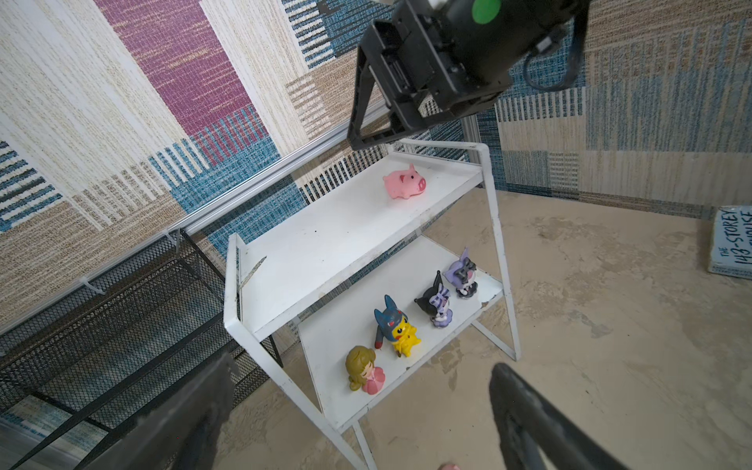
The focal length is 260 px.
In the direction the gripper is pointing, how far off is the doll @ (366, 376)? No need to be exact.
Still 15 cm.
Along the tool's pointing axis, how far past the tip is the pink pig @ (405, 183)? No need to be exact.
Around 21 cm forward.
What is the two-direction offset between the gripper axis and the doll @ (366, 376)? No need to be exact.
Shift 1 cm to the right and 21 cm down.
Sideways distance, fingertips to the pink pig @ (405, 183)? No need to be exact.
About 5 cm to the right.
